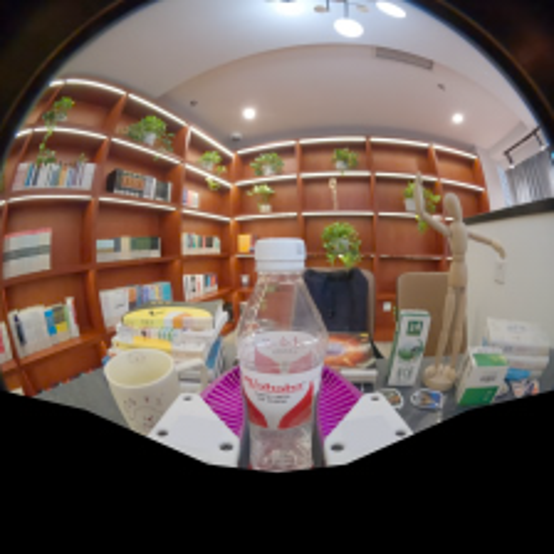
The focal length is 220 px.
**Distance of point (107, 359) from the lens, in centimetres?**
About 28.6 centimetres.

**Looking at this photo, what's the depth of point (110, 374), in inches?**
About 6.2 inches.

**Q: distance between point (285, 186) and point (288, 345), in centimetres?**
About 244.4 centimetres.

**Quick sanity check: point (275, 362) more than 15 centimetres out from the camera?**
No.

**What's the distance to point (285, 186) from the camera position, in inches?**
About 90.8 inches.

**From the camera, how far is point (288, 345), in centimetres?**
About 10.0 centimetres.

